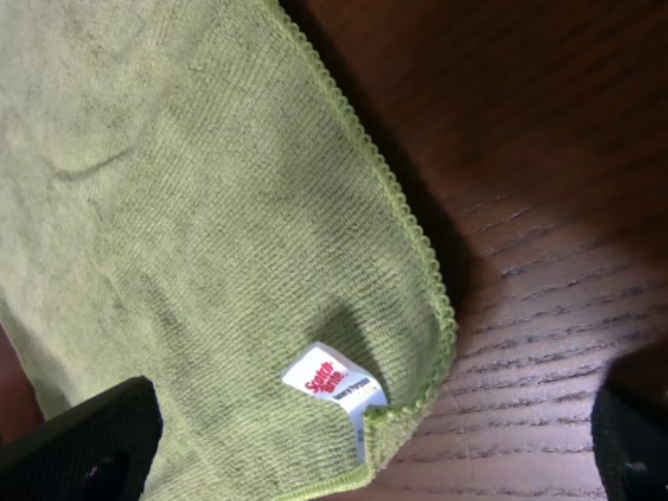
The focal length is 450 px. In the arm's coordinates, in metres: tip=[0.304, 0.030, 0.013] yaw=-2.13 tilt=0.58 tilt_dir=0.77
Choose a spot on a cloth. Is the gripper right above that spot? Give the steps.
Cloth: at (178, 234)
Spot straight below the gripper: (414, 372)
Error right in the picture ≈ -0.100 m
Error up in the picture ≈ 0.018 m
Picture right, in the arm's axes = (cos(yaw), sin(yaw)) = (cos(-2.13), sin(-2.13)) = (-0.531, -0.848)
Picture up, in the arm's axes = (-sin(yaw), cos(yaw)) = (0.848, -0.531)
Move = error right × picture right + error up × picture up = -0.100 × (-0.531, -0.848) + 0.018 × (0.848, -0.531) = (0.068, 0.075) m
New position = tip + move = (0.304, 0.030) + (0.068, 0.075) = (0.372, 0.105) m
Distance to move = √(0.068² + 0.075²) = 0.101 m
Lined up (within 0.02 m)? 0.101 ≥ 0.02, so no
